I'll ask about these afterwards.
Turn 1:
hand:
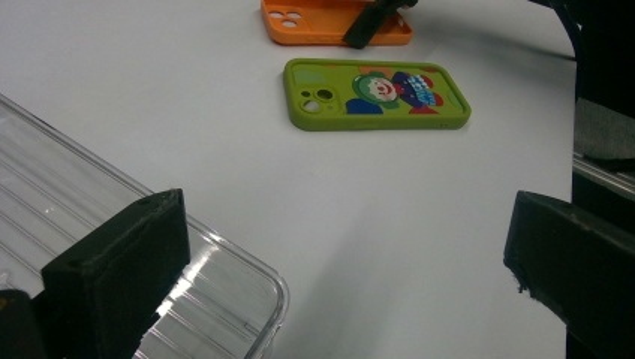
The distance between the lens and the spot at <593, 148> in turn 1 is 123.9 centimeters.
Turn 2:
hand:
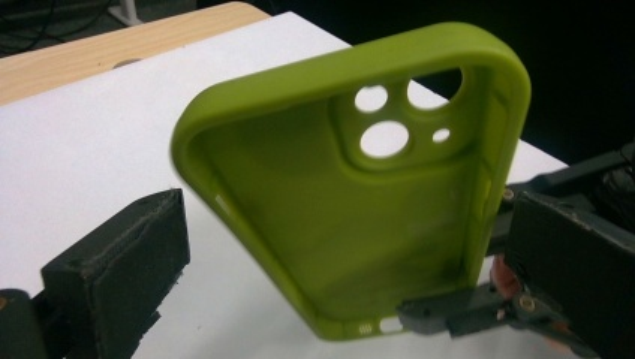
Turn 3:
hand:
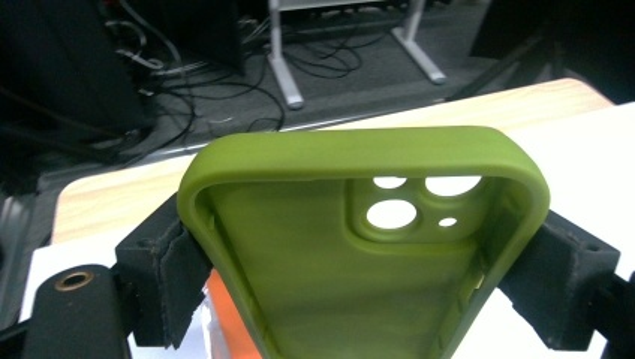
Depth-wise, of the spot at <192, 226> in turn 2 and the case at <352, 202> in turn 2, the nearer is the case at <352, 202> in turn 2.
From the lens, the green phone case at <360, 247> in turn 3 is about 8.5 centimeters away.
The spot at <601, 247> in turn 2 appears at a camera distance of 6.3 centimeters.
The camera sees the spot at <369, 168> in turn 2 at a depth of 10.6 centimeters.
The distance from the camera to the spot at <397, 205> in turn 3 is 36.1 centimeters.
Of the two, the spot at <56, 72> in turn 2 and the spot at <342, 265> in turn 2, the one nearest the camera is the spot at <342, 265> in turn 2.
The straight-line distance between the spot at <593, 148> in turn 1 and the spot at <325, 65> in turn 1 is 142.8 centimeters.
